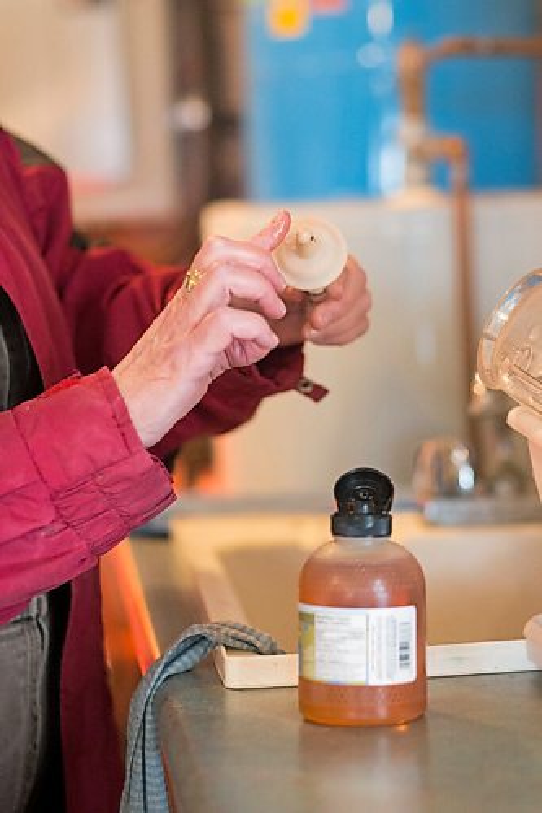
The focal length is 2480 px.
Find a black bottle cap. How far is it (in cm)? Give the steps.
Position in the image: (363, 504)
Endpoints: (357, 535), (370, 469)
Apparent size = √((370 - 357)² + (535 - 469)²) = 67 px
True size ≈ 4.4 cm
Depth = focal length · true size / apparent size = 2480 · 4.4 / 67 = 162.9 cm
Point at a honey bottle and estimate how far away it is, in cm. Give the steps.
Position in the image: (363, 615)
Endpoints: (363, 469), (363, 722)
Apparent size = 722 - 469 = 253 px
True size ≈ 16.3 cm
Depth = focal length · true size / apparent size = 2480 · 16.3 / 253 = 159.8 cm
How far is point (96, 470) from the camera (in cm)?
160.9
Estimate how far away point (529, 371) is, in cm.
174.9
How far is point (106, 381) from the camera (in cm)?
164.7
